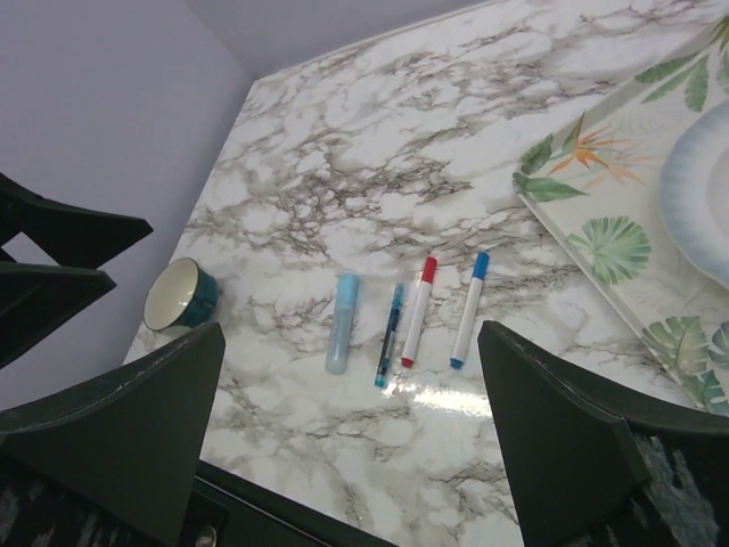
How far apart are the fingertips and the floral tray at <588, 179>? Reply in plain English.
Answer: About 0.388 m straight-line.
